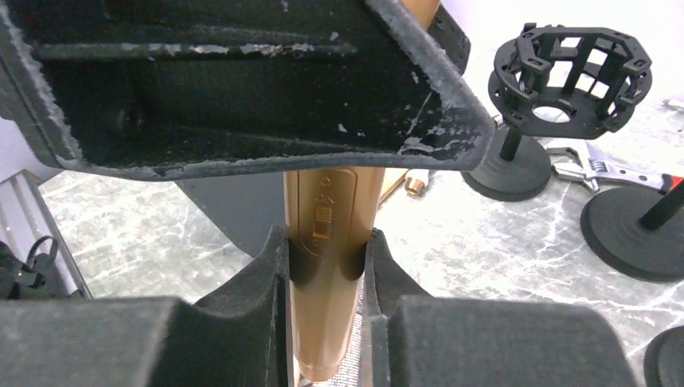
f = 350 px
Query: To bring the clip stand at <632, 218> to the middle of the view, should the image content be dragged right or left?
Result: left
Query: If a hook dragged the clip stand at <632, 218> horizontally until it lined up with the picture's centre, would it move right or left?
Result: left
